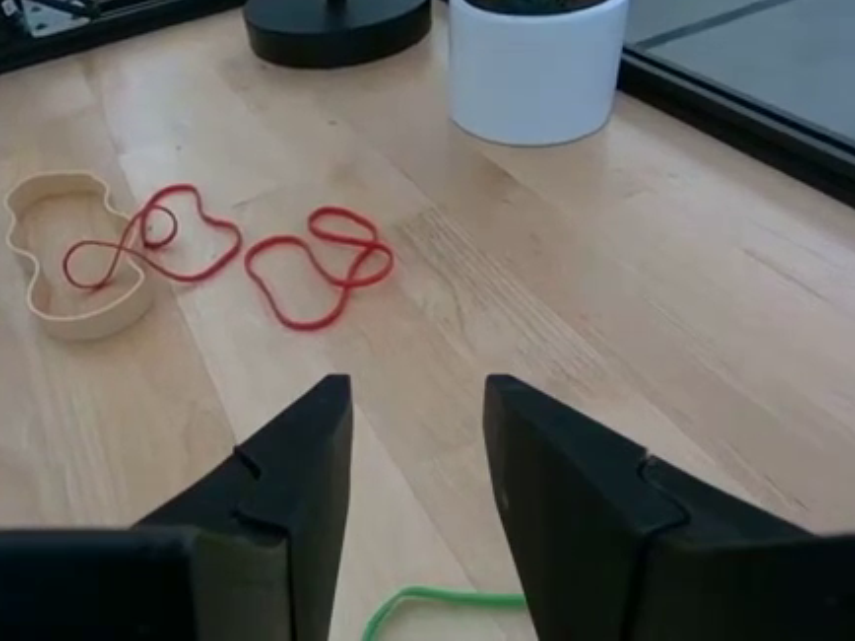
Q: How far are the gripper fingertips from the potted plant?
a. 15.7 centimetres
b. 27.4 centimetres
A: b. 27.4 centimetres
